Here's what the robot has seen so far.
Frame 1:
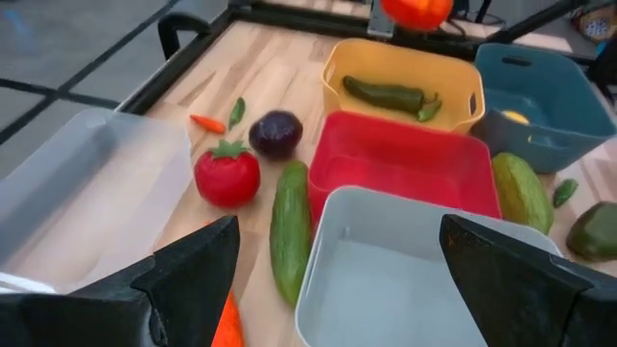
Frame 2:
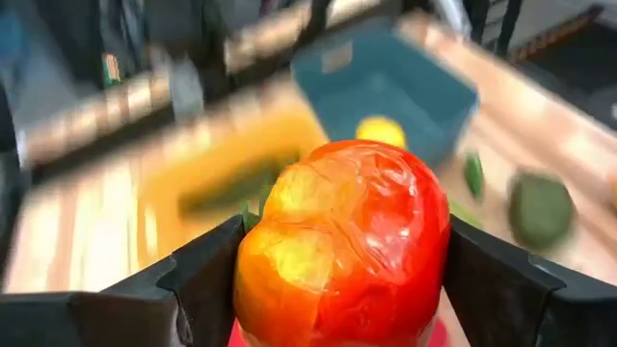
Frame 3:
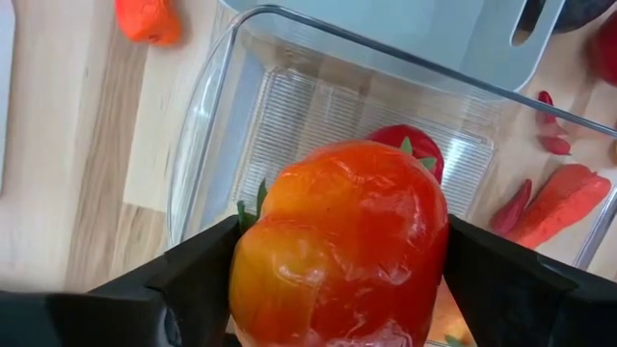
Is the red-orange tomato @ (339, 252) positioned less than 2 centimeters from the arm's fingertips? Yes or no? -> No
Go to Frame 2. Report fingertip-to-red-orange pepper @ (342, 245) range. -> 3.4 centimeters
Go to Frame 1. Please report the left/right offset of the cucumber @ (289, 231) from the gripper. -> 3.1 centimeters to the left
